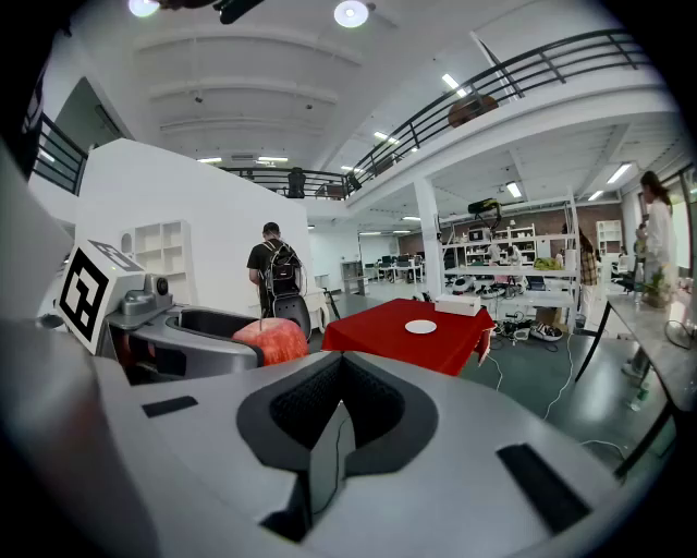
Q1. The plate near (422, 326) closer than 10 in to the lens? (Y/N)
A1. N

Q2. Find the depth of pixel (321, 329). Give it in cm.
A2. 247.3 cm

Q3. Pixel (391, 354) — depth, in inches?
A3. 23.7 in

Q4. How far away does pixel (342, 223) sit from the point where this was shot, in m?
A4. 5.755 m

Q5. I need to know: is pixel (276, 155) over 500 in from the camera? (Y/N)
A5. N

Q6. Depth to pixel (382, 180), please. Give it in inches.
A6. 121.7 in

